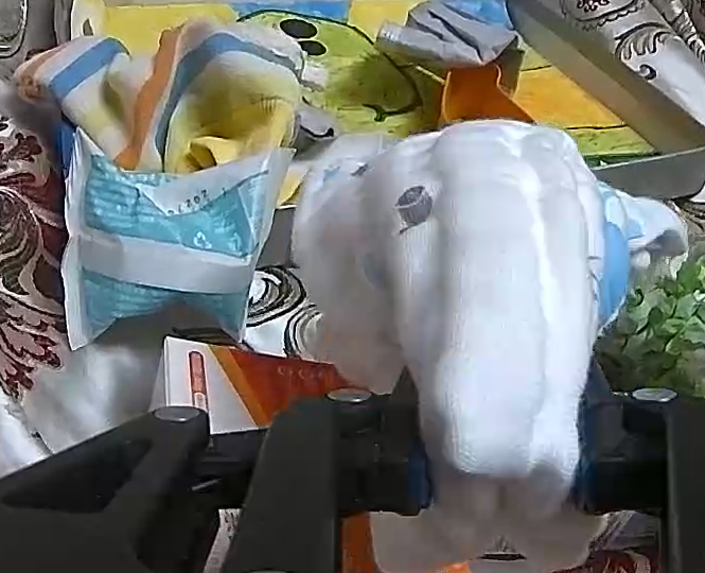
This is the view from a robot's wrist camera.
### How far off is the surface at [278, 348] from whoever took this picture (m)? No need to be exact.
roughly 0.31 meters

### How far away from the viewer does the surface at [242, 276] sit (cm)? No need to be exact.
roughly 27 centimeters

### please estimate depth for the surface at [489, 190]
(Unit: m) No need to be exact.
roughly 0.13 meters

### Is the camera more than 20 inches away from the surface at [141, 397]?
no

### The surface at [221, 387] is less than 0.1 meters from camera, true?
no

